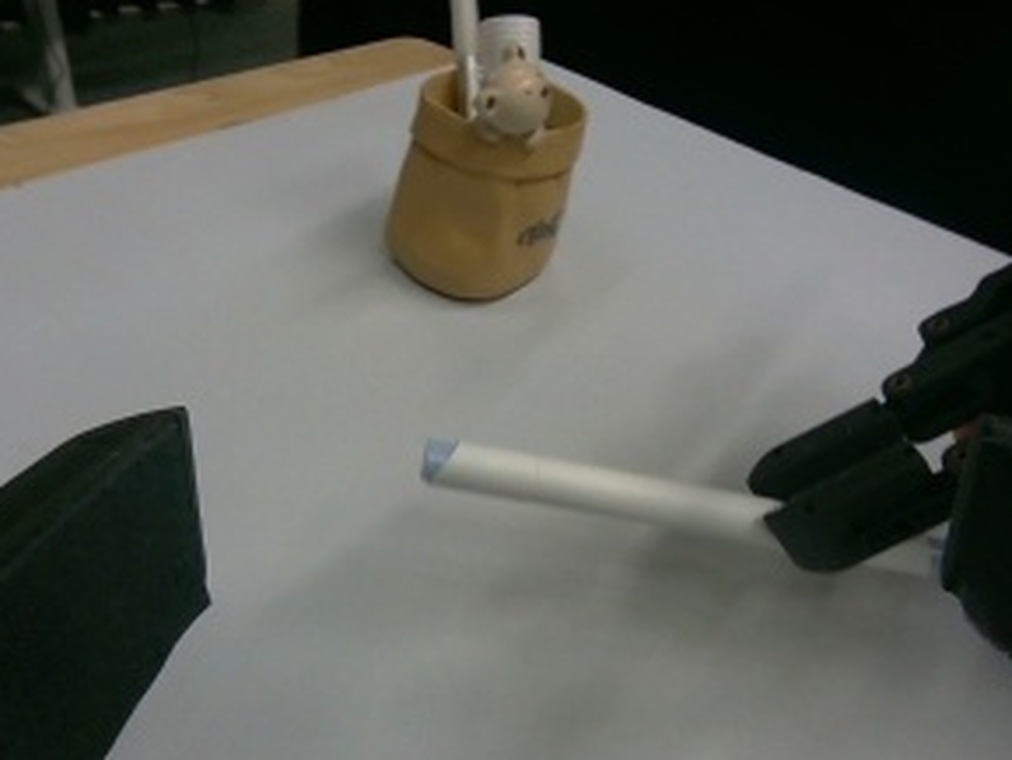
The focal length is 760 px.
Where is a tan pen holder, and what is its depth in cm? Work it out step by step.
Pixel: (481, 190)
Edges: (405, 165), (560, 206)
Size in the image = √((560 − 405)² + (206 − 165)²) = 160 px
True size ≈ 6.9 cm
Depth = focal length × true size / size in the image = 760 × 6.9 / 160 = 32.8 cm
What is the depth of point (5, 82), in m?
1.68
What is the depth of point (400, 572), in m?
0.23
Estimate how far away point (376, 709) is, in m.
0.20
